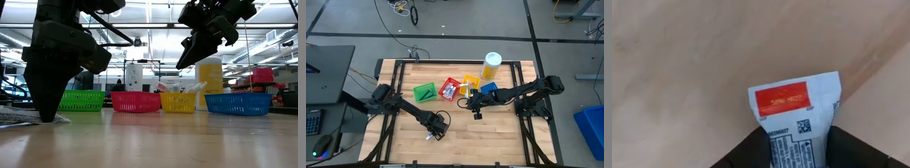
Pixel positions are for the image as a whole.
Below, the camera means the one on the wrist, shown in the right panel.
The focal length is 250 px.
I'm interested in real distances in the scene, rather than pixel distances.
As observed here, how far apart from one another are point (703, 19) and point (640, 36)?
0.070 feet

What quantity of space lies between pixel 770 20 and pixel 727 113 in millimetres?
37

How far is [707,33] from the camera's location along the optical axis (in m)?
0.085

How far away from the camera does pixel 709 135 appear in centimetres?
9.8

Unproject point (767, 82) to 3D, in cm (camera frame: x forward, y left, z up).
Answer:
(9.1, -0.3, 0.1)

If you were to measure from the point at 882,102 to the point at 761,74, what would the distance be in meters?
0.049

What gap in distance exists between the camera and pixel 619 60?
0.285ft

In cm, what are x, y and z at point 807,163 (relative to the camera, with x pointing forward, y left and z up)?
(9.4, -1.8, -3.0)

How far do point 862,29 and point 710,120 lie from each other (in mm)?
64

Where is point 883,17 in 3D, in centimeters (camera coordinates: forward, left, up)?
(8.4, -4.2, 2.3)

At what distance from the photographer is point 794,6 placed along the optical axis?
3.25 inches

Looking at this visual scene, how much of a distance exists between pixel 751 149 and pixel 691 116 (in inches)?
1.10

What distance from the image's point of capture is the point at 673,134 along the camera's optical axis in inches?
3.82

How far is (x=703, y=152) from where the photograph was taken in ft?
0.329

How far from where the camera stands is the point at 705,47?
8.6 cm

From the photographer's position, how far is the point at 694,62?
0.088m

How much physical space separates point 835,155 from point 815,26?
0.151 feet

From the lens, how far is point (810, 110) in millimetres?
89
